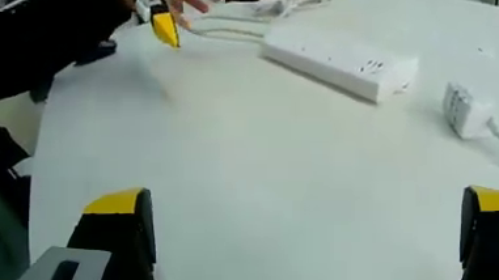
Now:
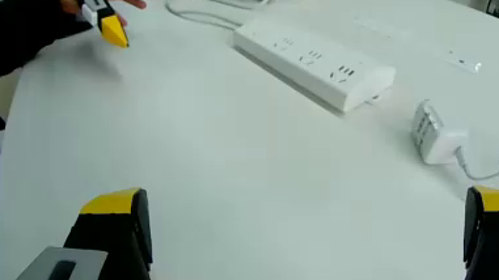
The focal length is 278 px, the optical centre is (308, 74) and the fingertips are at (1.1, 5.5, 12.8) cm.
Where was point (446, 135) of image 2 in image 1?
[477, 107]
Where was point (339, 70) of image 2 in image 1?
[368, 64]
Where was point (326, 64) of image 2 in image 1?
[355, 61]
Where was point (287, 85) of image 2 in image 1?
[319, 85]
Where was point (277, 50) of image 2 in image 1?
[305, 53]
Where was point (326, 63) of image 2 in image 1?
[355, 59]
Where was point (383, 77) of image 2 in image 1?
[409, 67]
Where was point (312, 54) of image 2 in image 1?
[337, 54]
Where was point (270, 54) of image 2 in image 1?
[299, 58]
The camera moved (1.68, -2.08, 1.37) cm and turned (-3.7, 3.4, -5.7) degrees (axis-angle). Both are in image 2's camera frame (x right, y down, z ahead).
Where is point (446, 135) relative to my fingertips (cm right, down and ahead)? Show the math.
Same point in image 1: (477, 107)
Lens distortion: significant, but it mostly cancels in the depth
Corrected for the turn = (477, 107) rotated by (3.7, -3.4, 5.7) degrees = (451, 103)
Shift in y = 103 − 135 = -32 px
Pixels from centre = 103 − 74 = 29 px
Depth = (focal length × move down − pixels from centre × move ahead) / shift = (278 × (-2.08) − 29 × 1.37) / (-32) = (-578.24 − 39.73) / (-32) = -617.97 / (-32) = 19.3 cm
Right of the camera ≈ 10.7 cm
Down from the camera ≈ 4.8 cm
Offset = (right, down, depth) − fingertips = (10.7, 4.8, 19.3) − (1.1, 5.5, 12.8) = (9.6, -0.7, 6.5) cm
Would closing now pinch that exact spot? no
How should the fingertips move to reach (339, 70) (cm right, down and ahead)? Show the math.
Same point in image 1: (368, 64)
Lens distortion: small
Corrected for the turn = (368, 64) rotated by (3.7, -3.4, 5.7) degrees = (353, 51)
Shift in y = 51 − 70 = -19 px
Pixels from centre = 51 − 74 = -23 px
Depth = (focal length × move down − pixels from centre × move ahead) / shift = (278 × (-2.08) − (-23) × 1.37) / (-19) = (-578.24 − (-31.51)) / (-19) = -546.73 / (-19) = 28.8 cm
Right of the camera = (x − centre x) × depth / focal length = (339 − 308) × 28.8 / 278 = 3.2 cm
Down from the camera = (y − centre y) × depth / focal length = (70 − 74) × 28.8 / 278 = -0.4 cm
Offset = (right, down, depth) − fingertips = (3.2, -0.4, 28.8) − (1.1, 5.5, 12.8) = (2.1, -5.9, 16.0) cm
Would closing now pinch that exact spot? no
